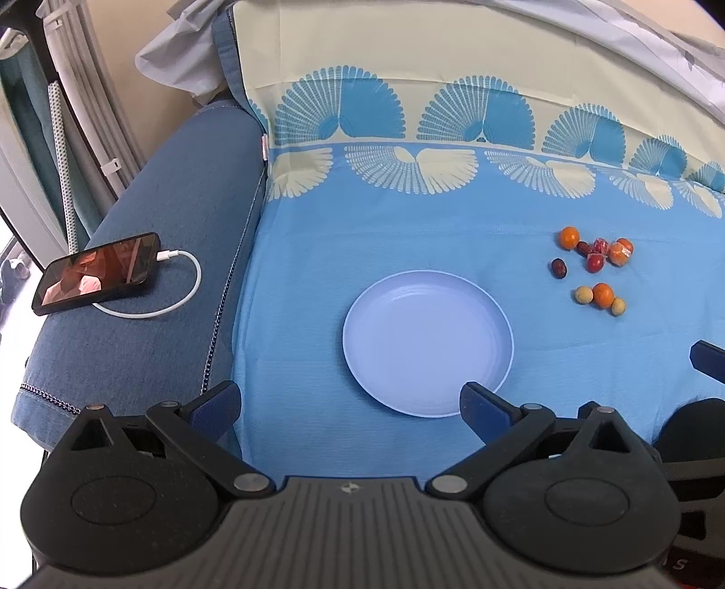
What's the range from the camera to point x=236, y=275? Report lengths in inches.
Approx. 18.0 inches.

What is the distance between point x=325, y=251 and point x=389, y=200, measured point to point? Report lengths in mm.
Approx. 165 millimetres.

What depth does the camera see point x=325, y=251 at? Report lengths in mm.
Approx. 512 millimetres.

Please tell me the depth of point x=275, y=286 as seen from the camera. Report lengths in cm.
Approx. 46.6 centimetres.

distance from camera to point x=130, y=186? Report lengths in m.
Approx. 0.406 metres.

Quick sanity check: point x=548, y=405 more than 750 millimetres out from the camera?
No.

